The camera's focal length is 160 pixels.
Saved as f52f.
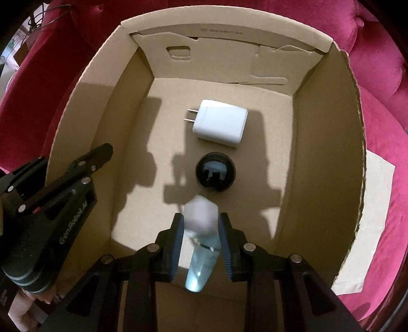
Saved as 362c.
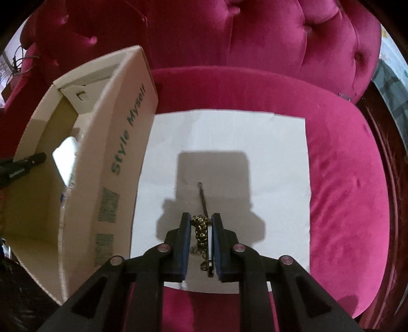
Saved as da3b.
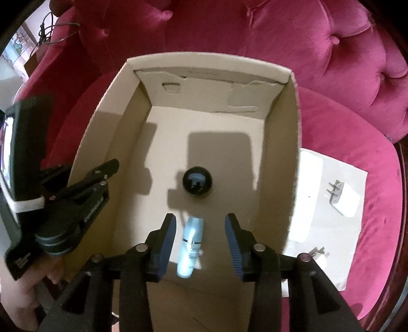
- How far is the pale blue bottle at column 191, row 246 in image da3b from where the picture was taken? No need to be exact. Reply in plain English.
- 7 in.
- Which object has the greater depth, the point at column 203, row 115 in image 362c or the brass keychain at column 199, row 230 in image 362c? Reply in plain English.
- The point at column 203, row 115 in image 362c is the more distant one.
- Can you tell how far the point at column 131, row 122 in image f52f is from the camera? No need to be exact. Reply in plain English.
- That's 7 in.
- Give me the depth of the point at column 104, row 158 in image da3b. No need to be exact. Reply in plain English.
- Depth: 7 in.
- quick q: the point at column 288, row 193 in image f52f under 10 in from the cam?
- Yes.
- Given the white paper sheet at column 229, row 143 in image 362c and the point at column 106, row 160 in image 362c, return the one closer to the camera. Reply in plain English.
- Going with the point at column 106, row 160 in image 362c.
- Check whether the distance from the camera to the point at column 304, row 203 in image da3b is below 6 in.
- No.
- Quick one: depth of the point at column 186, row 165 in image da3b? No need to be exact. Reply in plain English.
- Around 9 in.
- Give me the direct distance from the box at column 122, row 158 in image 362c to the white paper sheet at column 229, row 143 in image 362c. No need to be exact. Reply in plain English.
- The distance is about 6 in.
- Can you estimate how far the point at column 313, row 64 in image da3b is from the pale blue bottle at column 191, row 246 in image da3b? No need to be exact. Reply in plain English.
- Roughly 16 in.
